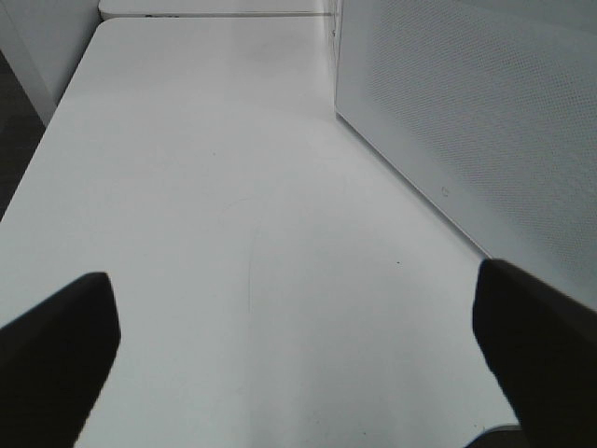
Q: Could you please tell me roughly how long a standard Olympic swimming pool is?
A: About 50 metres
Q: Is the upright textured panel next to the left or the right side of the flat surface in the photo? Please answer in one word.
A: Right
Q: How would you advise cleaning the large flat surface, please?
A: Wipe gently with a soft cloth.
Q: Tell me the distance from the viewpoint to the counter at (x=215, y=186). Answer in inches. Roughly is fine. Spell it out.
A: nineteen inches
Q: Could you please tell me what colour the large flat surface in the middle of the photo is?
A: The large flat surface is white.
